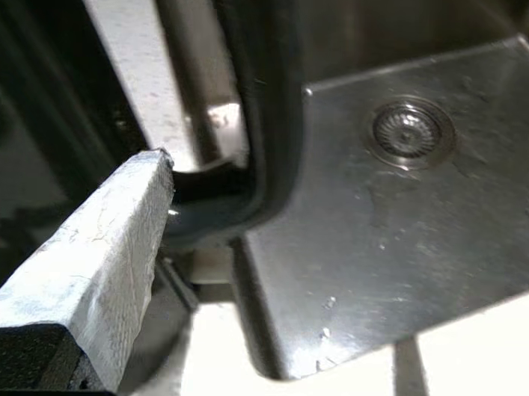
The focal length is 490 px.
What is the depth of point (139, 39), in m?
0.370
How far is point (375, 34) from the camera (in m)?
0.615
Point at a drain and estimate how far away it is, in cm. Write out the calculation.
Pixel: (407, 128)
Edges: (364, 133), (453, 133)
Apparent size = 453 - 364 = 89 px
True size ≈ 11.3 cm
Distance from the camera = focal length × true size / apparent size = 490 × 11.3 / 89 = 62.2 cm
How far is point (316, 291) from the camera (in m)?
0.501
